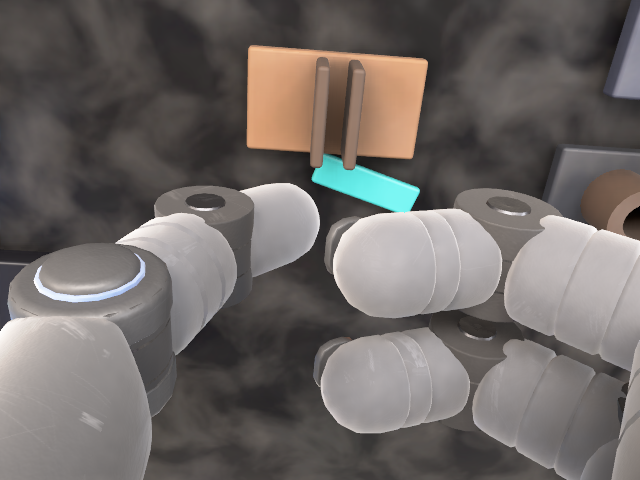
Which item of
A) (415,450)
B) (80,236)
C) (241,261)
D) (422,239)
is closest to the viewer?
(422,239)

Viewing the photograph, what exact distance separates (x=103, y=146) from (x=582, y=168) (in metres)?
0.261

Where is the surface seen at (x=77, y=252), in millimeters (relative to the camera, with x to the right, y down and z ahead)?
(-43, 2, 95)

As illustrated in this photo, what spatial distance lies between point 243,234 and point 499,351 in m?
0.064

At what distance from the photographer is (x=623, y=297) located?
90 millimetres

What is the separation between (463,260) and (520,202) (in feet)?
0.071

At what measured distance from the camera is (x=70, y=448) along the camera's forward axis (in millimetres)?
64

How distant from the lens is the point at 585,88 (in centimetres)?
28.0

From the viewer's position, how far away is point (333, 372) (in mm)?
113

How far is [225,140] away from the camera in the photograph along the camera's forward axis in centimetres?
29.0

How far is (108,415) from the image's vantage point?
0.072 metres

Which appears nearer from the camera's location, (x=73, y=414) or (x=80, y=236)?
(x=73, y=414)

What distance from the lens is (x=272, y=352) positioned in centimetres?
35.6

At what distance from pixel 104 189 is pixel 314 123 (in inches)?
5.25

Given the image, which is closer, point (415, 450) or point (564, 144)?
point (564, 144)

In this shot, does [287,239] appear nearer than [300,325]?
Yes

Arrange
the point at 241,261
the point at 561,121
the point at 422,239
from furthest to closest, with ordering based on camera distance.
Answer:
the point at 561,121, the point at 241,261, the point at 422,239

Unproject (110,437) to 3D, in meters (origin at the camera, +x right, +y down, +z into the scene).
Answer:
(-0.027, 0.026, 0.070)

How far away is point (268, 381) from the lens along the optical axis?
36.8cm

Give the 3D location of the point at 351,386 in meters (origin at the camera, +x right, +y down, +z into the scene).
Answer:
(0.006, 0.030, 0.109)

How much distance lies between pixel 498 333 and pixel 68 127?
0.833ft

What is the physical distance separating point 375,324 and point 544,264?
25.5 centimetres

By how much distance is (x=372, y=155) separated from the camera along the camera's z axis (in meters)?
0.287
